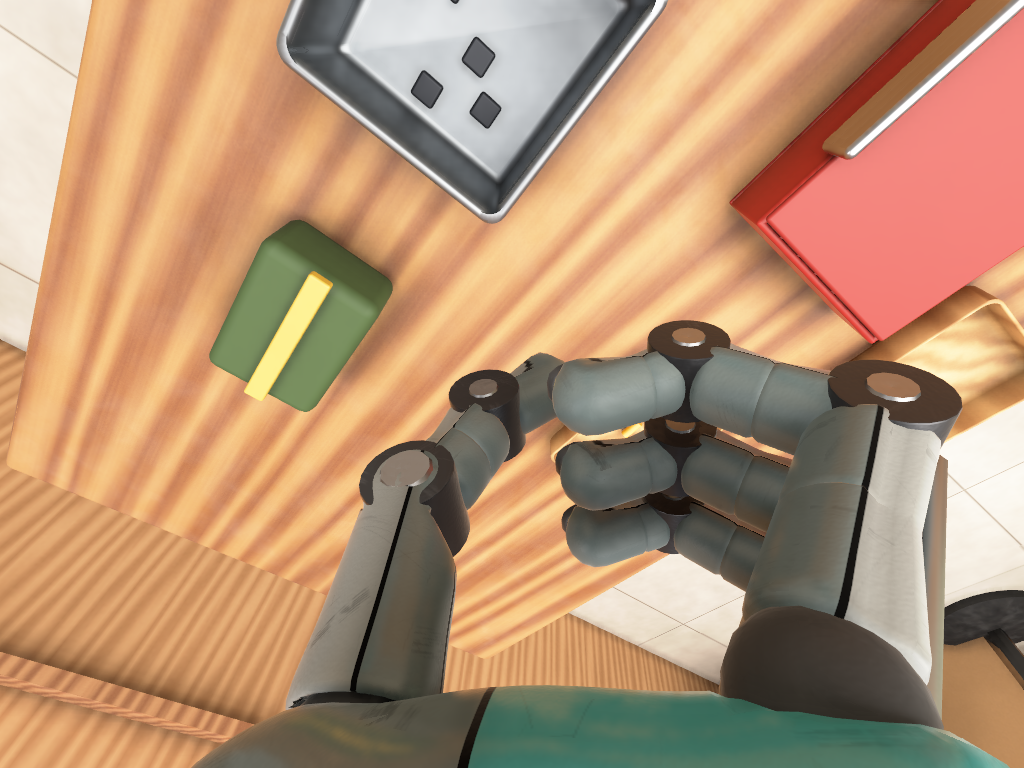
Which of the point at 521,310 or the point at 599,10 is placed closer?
the point at 599,10

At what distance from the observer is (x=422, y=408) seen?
0.463 meters

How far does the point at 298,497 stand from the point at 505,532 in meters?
0.248

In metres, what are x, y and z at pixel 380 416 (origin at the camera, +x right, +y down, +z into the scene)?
(-0.132, 0.033, 0.471)

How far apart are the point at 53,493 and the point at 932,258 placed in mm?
1782

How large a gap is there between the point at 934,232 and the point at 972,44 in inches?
4.11

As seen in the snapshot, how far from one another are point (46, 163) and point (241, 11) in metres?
1.251

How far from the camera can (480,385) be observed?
108 millimetres

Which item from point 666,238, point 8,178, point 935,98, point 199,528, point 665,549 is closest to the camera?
point 665,549

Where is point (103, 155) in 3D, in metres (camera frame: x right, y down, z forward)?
(-0.295, -0.165, 0.338)

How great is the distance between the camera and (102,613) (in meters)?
1.142

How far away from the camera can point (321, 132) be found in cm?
32.3

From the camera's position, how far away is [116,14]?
28.9 cm

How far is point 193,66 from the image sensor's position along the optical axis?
30.4cm

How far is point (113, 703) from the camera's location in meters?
1.015

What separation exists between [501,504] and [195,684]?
46.02 inches

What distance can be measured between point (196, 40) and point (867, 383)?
0.403m

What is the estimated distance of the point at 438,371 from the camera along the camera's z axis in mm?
436

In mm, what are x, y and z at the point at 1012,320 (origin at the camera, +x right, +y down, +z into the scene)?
(376, -48, 352)

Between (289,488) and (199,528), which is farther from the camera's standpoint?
(199,528)

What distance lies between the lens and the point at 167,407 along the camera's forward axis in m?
0.476

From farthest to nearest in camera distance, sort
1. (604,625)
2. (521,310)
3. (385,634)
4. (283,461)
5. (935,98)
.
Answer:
1. (604,625)
2. (283,461)
3. (521,310)
4. (935,98)
5. (385,634)

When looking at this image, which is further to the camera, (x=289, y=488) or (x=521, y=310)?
(x=289, y=488)
